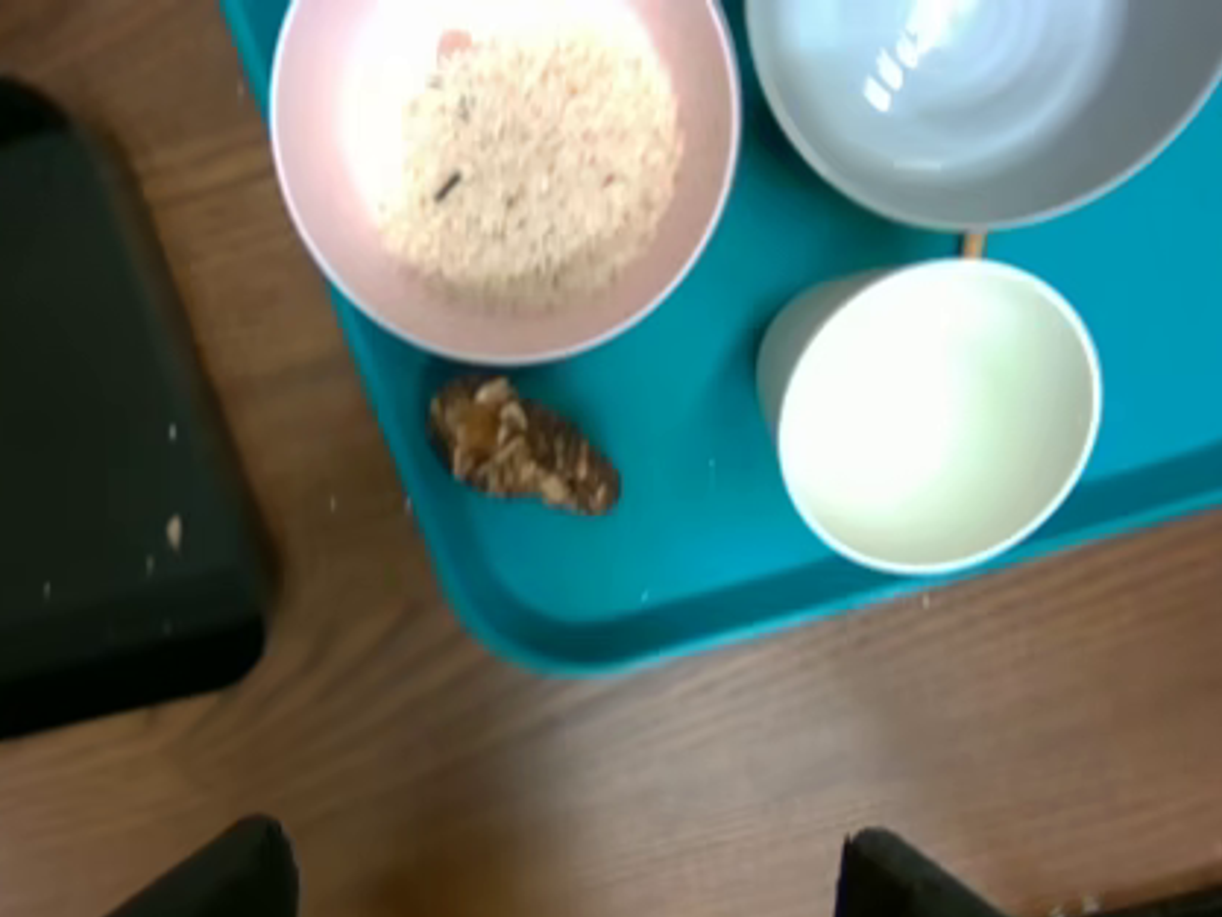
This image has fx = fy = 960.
Q: What horizontal direction, left or right, takes the small white cup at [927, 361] to the rice-filled bowl at [511, 130] in this picture?
A: Left.
Q: To drag the rice-filled bowl at [511, 130] across to the small white cup, does it go up or down in the image?
A: Down.
Q: width of the small white cup less than 4 cm? True or false?
A: False.
